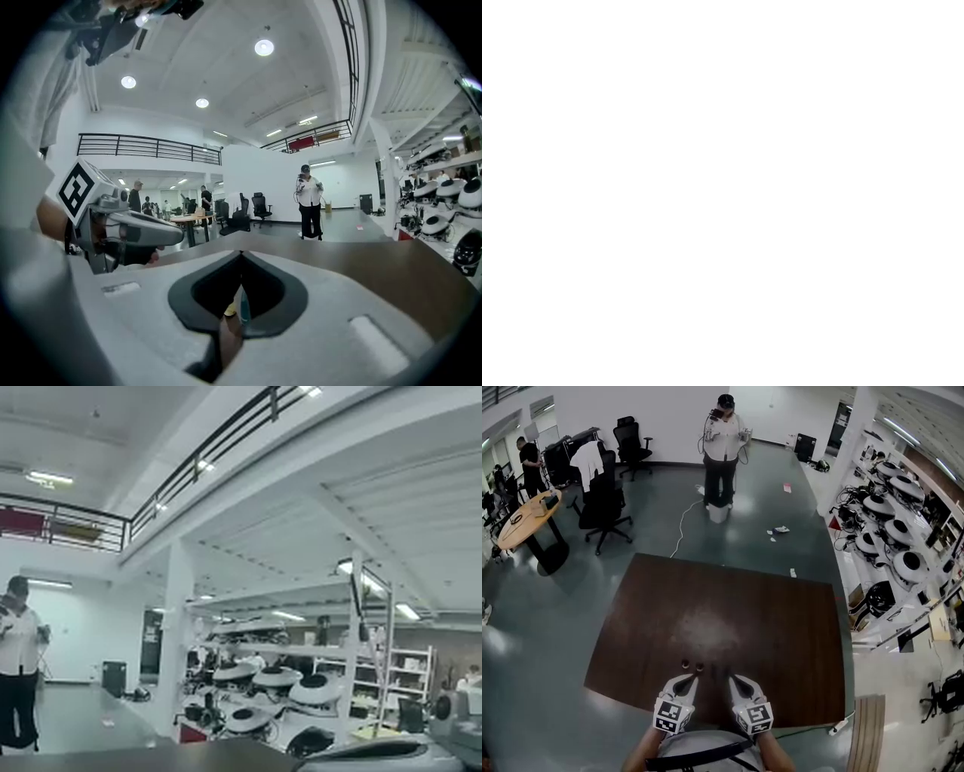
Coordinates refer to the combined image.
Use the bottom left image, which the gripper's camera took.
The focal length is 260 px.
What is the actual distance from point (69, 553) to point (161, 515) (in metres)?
2.347

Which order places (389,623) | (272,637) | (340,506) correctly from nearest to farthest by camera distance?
1. (389,623)
2. (272,637)
3. (340,506)

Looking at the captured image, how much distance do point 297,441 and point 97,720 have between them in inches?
142.25

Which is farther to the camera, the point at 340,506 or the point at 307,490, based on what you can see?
the point at 340,506

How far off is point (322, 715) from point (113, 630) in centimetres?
516.5

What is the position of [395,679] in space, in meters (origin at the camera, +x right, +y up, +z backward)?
(3.472, -1.938, -5.379)

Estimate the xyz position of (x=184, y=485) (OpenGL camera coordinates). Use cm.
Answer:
(-74.3, 135.5, -386.7)

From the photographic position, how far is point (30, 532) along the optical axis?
4197 mm

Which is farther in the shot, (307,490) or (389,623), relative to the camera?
(307,490)

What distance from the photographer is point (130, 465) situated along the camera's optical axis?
6.226m

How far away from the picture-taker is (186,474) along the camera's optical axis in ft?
12.533

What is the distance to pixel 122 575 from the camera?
4964mm

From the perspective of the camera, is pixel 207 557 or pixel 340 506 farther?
pixel 207 557

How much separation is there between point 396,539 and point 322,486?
1.364 metres

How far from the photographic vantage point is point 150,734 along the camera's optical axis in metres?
2.562

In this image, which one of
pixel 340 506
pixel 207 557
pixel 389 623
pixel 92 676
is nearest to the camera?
pixel 389 623

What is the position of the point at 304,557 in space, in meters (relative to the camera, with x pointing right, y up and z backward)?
(0.918, 0.334, -4.115)

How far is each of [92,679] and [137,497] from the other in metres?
4.698

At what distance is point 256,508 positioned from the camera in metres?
2.529

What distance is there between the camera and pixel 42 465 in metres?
6.272

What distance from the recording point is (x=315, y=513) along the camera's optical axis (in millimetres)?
2976

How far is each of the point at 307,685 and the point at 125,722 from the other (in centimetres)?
260.0

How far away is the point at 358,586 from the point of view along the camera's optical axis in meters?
1.487
